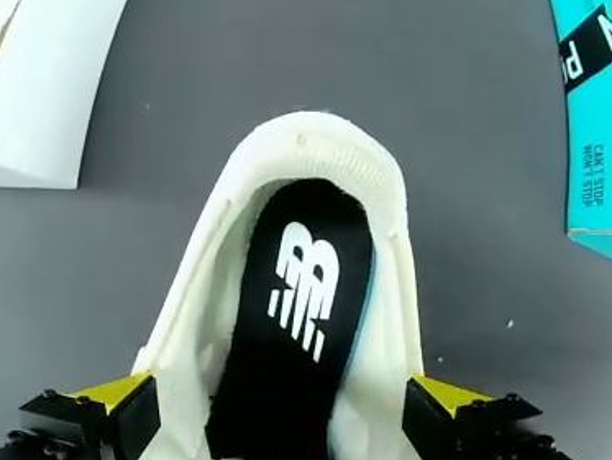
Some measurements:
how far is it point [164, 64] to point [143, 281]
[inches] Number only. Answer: 5.3
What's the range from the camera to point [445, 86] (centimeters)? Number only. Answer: 20.9
